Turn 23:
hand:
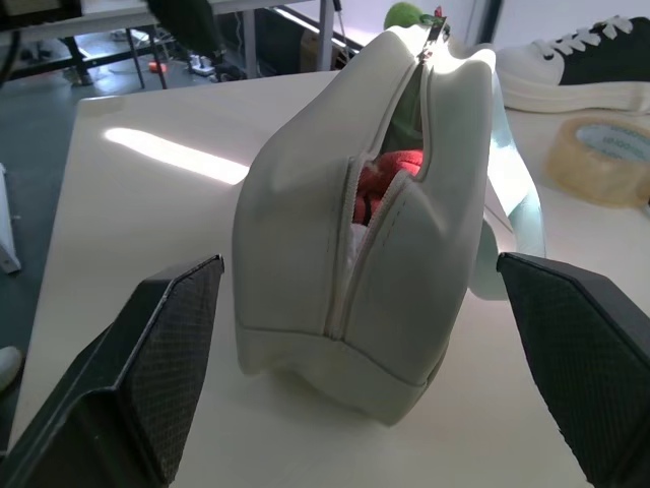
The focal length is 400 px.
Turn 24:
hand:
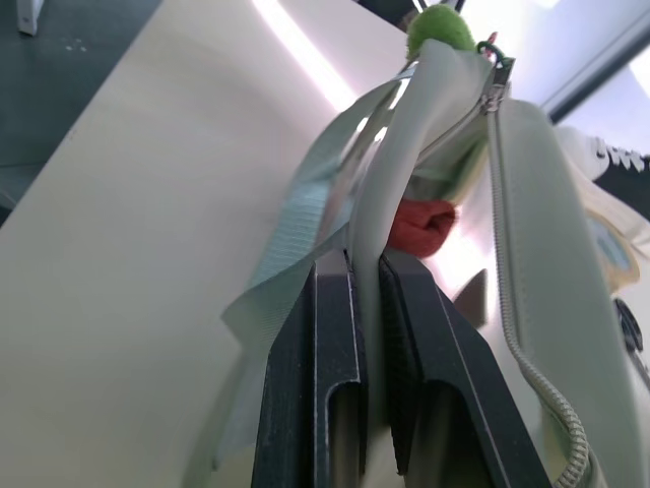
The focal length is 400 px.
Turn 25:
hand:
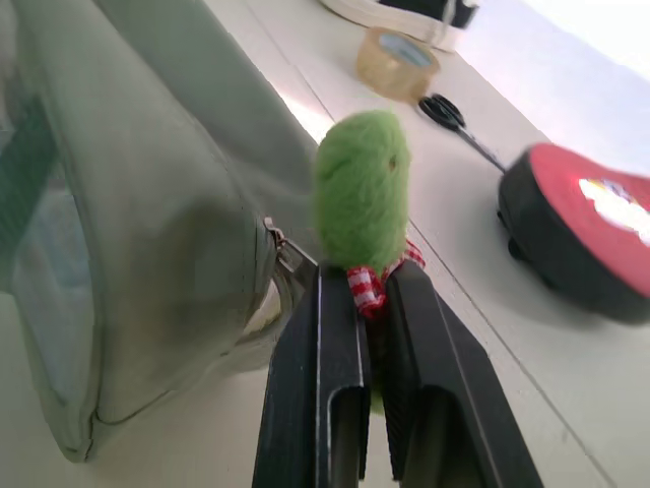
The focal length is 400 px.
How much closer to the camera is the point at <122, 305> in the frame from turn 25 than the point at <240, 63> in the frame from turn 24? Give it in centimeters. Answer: 28.6 cm
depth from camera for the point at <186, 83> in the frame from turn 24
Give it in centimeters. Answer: 31.8 cm
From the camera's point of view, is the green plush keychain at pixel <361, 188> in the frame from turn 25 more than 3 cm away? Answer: yes
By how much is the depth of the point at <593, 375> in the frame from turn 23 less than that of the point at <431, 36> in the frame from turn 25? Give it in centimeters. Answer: 58.7 cm
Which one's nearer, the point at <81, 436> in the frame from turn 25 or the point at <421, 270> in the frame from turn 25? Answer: the point at <421, 270> in the frame from turn 25
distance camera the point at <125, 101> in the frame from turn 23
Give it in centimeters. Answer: 50.9 cm
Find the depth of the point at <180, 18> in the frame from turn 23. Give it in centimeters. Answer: 16.5 cm
